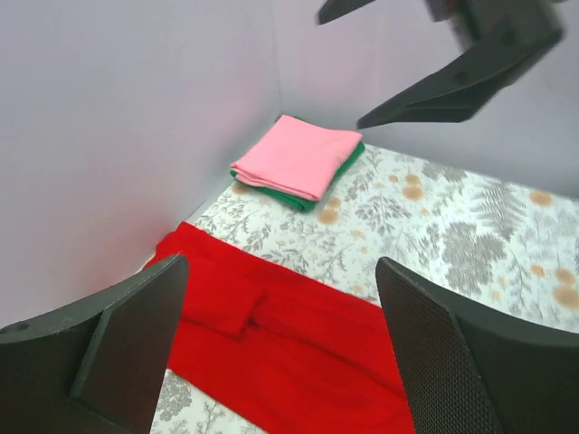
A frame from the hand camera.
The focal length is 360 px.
> At what distance from the camera does the pink t-shirt at column 298, row 156 appear?
A: 743mm B: 233mm C: 416mm D: 131mm
A
> Give me the range from the camera to the green t-shirt at column 305, row 206.
A: 442mm B: 1105mm C: 279mm D: 699mm
D
> Point column 499, row 419 is how far from the camera?
A: 292mm B: 67mm C: 140mm D: 608mm
B
> What's the distance from my viewpoint to point column 325, row 309?
A: 1686mm B: 561mm C: 2922mm D: 973mm
B
> What is the distance between the camera and point column 260, row 78?
A: 399mm B: 802mm C: 1613mm D: 199mm
B
> Point column 448, row 334 — depth?
A: 83mm B: 54mm
A
> Which has more distance from the camera: point column 287, row 399 or point column 480, row 386?
A: point column 480, row 386 B: point column 287, row 399
B
> How much distance separates the camera from point column 489, row 88?
A: 203mm B: 357mm C: 630mm
A
